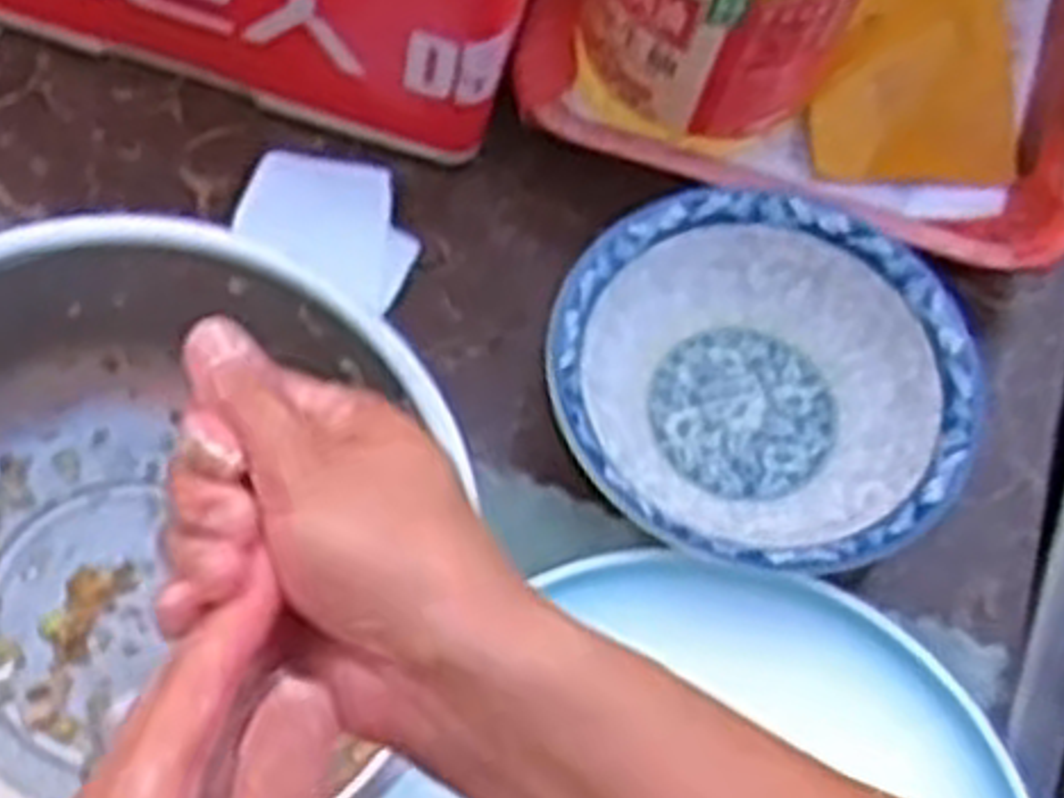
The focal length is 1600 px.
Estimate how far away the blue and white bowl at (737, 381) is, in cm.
67.1
